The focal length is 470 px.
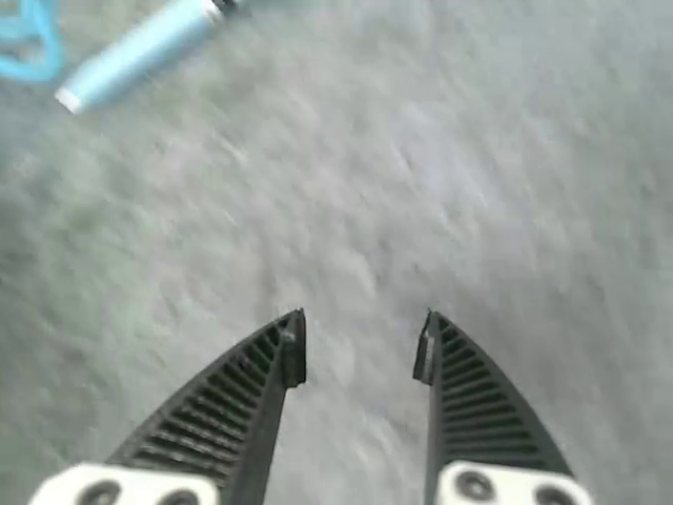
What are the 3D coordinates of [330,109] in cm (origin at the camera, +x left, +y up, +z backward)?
(0.7, 6.2, -20.6)

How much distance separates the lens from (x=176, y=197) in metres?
0.201

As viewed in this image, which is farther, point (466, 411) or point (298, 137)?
point (298, 137)

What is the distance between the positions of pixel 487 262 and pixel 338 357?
73mm

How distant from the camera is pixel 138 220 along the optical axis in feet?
0.657

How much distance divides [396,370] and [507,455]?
11.1 cm

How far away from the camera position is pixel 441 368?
0.108 metres

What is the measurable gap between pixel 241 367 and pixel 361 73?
14.8 centimetres

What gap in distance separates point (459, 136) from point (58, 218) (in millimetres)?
174

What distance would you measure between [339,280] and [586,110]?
0.131 m

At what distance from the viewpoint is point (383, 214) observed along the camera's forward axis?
0.200 m

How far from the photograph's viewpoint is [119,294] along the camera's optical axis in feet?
0.647

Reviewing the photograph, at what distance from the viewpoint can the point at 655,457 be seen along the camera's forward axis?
0.617ft

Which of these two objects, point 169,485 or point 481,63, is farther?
point 481,63

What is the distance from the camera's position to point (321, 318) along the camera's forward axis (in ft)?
0.640

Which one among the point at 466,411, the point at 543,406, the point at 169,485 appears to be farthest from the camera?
the point at 543,406

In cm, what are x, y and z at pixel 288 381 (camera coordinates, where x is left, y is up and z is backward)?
(1.5, -3.3, -12.3)

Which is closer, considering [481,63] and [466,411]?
[466,411]

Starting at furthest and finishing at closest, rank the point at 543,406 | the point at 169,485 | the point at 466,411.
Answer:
the point at 543,406, the point at 466,411, the point at 169,485

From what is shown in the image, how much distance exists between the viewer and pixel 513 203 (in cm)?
20.2

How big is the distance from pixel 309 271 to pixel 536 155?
0.110 metres

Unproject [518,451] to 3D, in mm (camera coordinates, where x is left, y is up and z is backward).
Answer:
(-30, -35, -84)

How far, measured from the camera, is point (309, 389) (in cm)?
19.2
